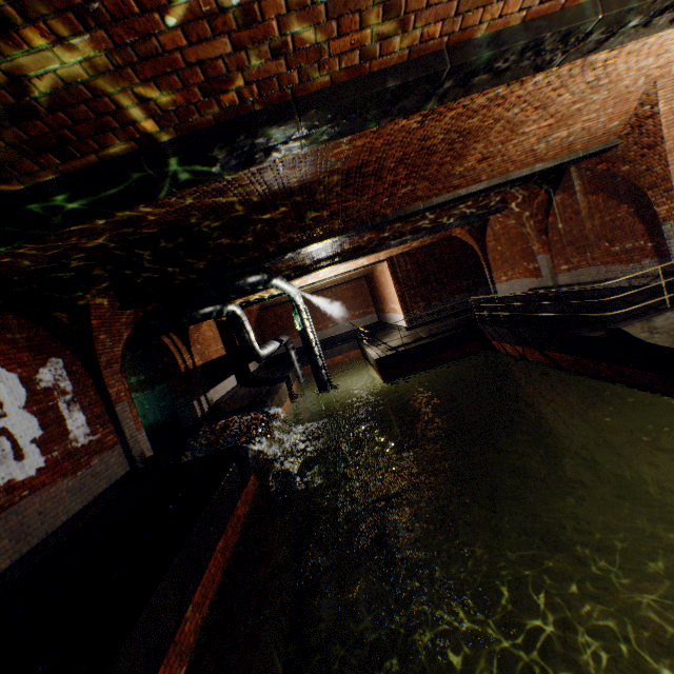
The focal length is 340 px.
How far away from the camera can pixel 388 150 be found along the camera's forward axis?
501 cm

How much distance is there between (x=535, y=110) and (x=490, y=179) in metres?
2.25

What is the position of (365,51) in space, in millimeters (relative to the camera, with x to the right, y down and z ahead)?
(210, -2073, 2443)

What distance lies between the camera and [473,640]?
765 centimetres

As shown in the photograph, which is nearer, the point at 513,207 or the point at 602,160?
the point at 602,160

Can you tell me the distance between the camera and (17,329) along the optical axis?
6301 mm

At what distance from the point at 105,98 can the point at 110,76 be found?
17cm

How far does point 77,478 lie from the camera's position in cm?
652

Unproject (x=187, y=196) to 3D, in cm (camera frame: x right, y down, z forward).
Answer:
(-183, -173, 414)

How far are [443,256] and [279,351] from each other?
15.5 meters

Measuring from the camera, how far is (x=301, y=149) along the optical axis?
3.15m

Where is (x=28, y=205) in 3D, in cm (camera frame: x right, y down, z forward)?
(-242, -103, 264)

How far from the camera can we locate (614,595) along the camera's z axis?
7.42 m

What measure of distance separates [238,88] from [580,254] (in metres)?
12.6

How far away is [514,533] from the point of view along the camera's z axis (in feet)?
33.2

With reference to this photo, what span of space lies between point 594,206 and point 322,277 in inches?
439

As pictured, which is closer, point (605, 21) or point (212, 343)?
point (605, 21)

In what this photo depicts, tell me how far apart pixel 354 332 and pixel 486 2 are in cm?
2525

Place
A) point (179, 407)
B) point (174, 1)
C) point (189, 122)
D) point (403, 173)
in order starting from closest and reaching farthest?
point (174, 1) < point (189, 122) < point (403, 173) < point (179, 407)

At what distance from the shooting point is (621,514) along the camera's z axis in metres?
8.88

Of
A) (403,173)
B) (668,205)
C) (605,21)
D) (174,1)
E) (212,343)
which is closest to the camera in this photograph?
(174,1)

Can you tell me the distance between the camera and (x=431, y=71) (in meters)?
2.64

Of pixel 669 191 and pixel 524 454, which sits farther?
pixel 524 454
